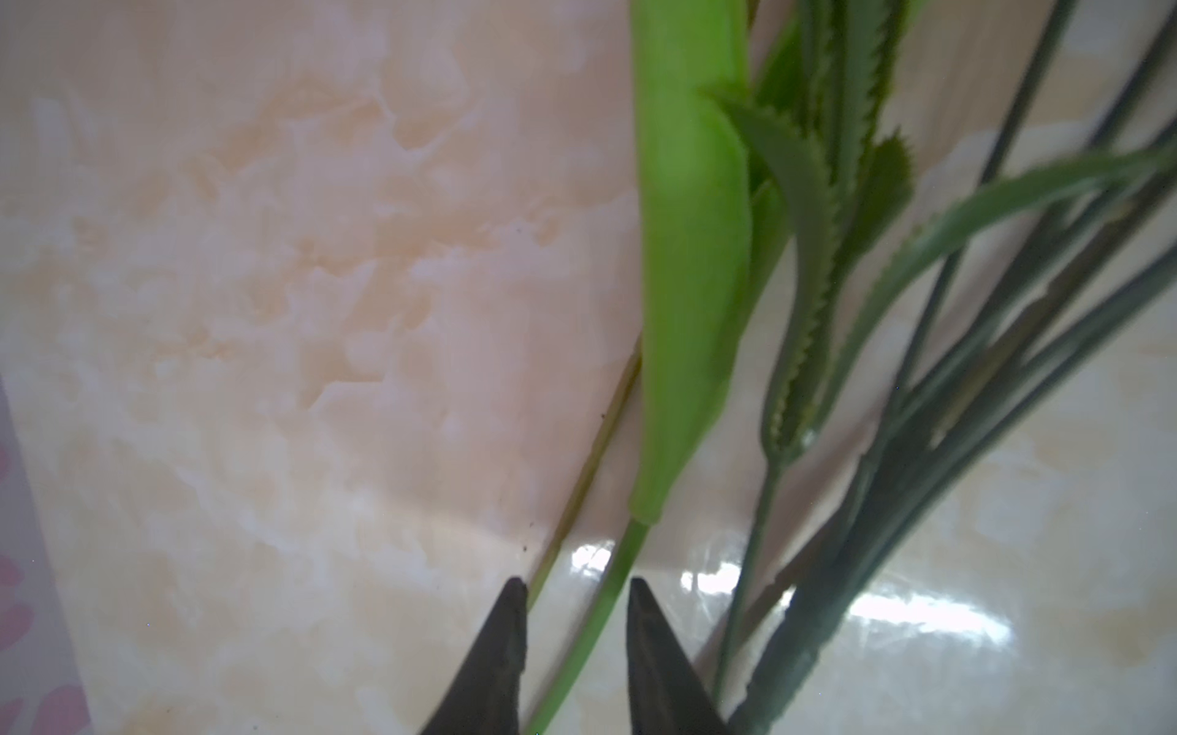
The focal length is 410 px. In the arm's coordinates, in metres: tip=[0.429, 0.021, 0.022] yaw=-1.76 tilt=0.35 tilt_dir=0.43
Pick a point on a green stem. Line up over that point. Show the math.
Green stem: pixel (627, 549)
Where the gripper would land: (579, 566)
Gap right in the image ≈ 0.013 m
Gap up in the image ≈ 0.009 m
Image right, in the arm's axes = (cos(yaw), sin(yaw)) = (cos(-1.76), sin(-1.76)) = (-0.188, -0.982)
Image up, in the arm's axes = (-sin(yaw), cos(yaw)) = (0.982, -0.188)
Move = gap right × image right + gap up × image up = 0.013 × (-0.188, -0.982) + 0.009 × (0.982, -0.188) = (0.006, -0.014) m
Target = tip + move = (0.429, 0.021) + (0.006, -0.014) = (0.435, 0.007) m
Length of the move = √(0.006² + (-0.014)²) = 0.015 m
Already lined up (within 0.02 m)? 0.015 < 0.02, so yes
